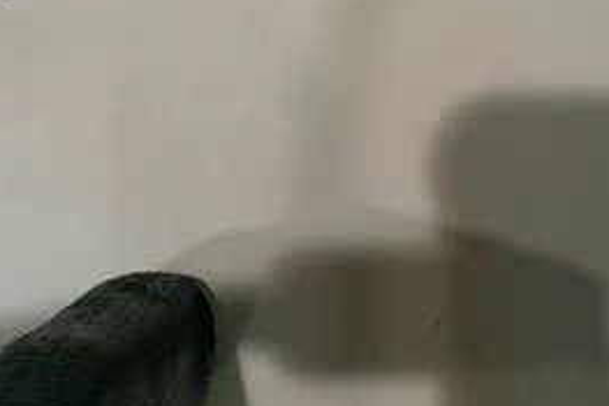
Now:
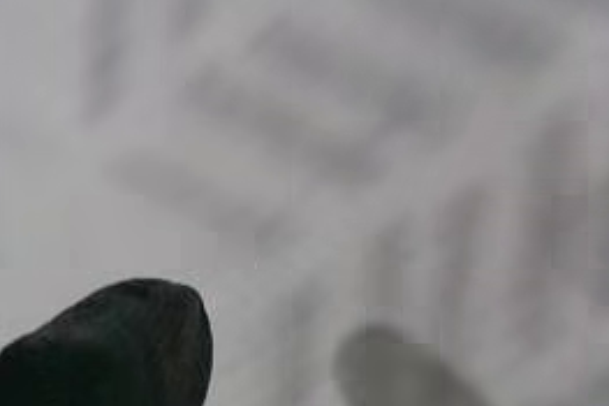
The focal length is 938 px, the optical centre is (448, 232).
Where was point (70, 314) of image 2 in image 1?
on the gripper
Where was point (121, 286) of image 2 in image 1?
on the gripper
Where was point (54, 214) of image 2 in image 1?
out of view
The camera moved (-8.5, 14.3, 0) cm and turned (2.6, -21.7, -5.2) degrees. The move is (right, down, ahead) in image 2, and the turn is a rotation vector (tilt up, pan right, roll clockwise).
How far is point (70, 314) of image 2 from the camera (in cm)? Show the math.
In image 1: it moves with the camera, so can't triangulate
Estimated depth ≈ 8.6 cm
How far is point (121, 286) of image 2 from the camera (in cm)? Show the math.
In image 1: it moves with the camera, so can't triangulate
Estimated depth ≈ 9.6 cm
